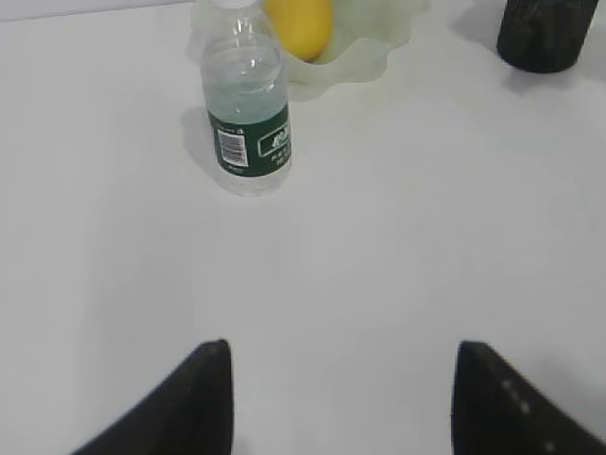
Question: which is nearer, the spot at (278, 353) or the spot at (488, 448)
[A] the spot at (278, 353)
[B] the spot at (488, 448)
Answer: B

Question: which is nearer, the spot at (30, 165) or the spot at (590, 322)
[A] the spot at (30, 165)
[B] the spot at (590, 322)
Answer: B

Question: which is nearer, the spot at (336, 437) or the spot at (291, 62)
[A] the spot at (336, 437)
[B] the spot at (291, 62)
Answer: A

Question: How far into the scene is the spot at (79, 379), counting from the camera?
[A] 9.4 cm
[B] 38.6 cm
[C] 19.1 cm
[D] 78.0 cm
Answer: B

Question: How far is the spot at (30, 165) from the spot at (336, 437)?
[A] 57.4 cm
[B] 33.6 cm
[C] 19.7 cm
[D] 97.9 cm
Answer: B

